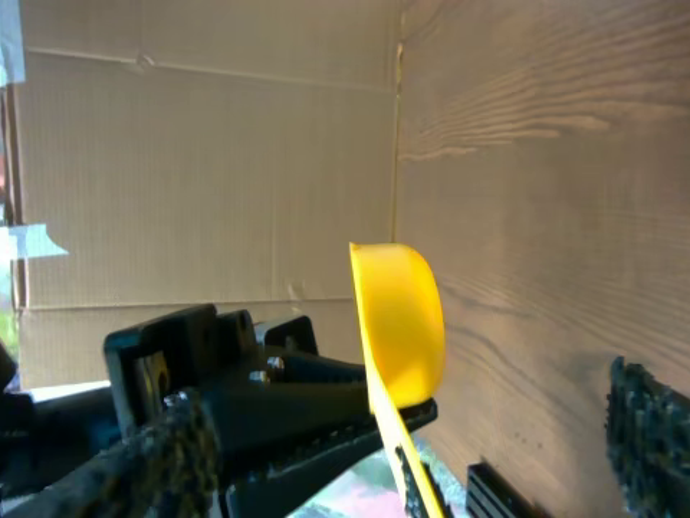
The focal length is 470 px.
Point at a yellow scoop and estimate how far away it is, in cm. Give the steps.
Location: (401, 323)
Edges: (368, 383), (440, 374)
Apparent size = sqrt((440 - 368)^2 + (383 - 374)^2) = 73 px
Real size: about 2.6 cm
Distance = focal length * real size / apparent size = 470 * 2.6 / 73 = 16.7 cm
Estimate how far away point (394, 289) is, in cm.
16.1
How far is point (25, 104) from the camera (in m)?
0.673
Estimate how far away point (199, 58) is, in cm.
73.6
